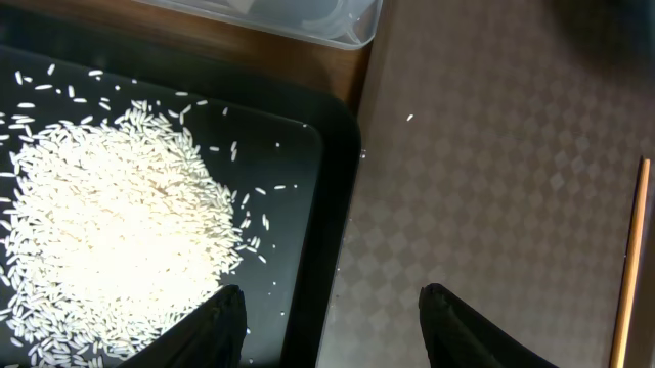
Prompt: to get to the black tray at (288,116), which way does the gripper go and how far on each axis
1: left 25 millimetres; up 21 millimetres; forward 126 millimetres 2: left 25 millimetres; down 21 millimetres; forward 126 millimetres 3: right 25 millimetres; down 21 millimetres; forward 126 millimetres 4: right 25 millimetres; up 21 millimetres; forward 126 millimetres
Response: 1

